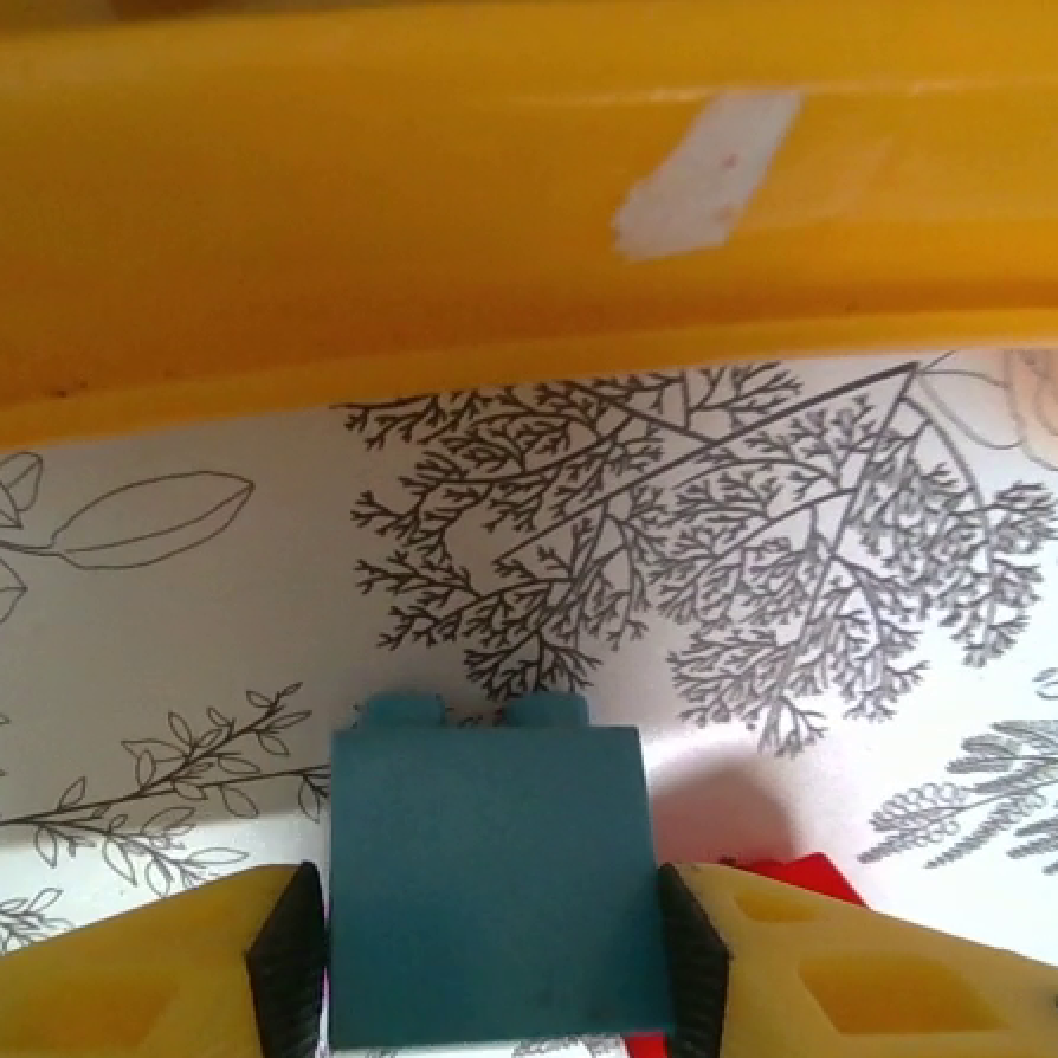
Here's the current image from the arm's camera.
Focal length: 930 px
(1) how wide would u say the blue brick is
Solution: 3.1 cm
(2) How far is the blue brick from where the picture was taken?
Solution: 8.7 cm
(3) the depth at the yellow bin?
Solution: 4.8 cm
(4) Please estimate how far the blue brick located at (488, 855) lies from the yellow bin located at (420, 192).
Solution: 6.1 cm
